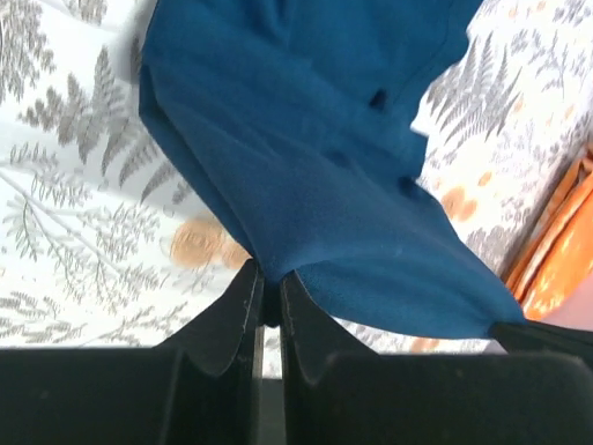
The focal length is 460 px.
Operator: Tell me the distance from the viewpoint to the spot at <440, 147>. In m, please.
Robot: 0.429 metres
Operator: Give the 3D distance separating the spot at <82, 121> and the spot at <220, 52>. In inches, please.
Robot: 3.3 inches
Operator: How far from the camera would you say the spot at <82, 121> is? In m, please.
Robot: 0.231 metres
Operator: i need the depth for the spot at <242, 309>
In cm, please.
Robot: 10.1 centimetres
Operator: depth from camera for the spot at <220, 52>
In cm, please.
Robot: 24.8 centimetres
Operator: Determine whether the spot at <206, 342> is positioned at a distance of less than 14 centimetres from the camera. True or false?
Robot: true
